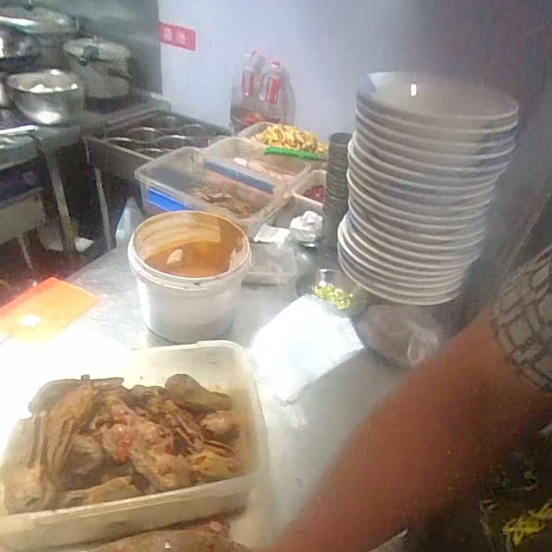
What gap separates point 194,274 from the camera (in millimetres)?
946

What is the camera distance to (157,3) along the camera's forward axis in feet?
5.84

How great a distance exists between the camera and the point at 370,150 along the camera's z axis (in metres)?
0.78

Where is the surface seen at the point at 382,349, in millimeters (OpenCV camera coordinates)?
(212, 146, 846)

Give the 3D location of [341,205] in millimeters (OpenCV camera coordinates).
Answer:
(161, -175, 1053)

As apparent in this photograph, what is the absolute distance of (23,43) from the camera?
1662mm

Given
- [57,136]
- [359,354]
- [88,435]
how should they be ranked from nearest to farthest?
[88,435], [359,354], [57,136]

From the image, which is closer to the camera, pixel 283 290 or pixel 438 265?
pixel 438 265

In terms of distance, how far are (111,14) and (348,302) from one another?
1.88 metres

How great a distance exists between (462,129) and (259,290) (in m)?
0.53

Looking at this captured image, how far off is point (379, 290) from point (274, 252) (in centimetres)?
29.0

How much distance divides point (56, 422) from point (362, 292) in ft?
2.02

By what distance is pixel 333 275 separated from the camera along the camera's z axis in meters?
1.00

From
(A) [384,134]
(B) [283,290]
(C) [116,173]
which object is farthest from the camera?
(C) [116,173]

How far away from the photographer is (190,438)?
628 mm

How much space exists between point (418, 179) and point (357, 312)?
11.91 inches

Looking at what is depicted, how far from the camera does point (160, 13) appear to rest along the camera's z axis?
1.87 meters

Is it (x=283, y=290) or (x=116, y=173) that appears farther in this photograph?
(x=116, y=173)

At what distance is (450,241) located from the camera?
82.4 centimetres

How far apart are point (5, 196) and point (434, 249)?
4.544ft

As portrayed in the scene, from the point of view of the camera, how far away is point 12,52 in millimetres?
1679

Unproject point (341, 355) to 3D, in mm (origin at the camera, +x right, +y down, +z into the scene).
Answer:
(129, 157, 844)

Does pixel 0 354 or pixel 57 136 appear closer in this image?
pixel 0 354
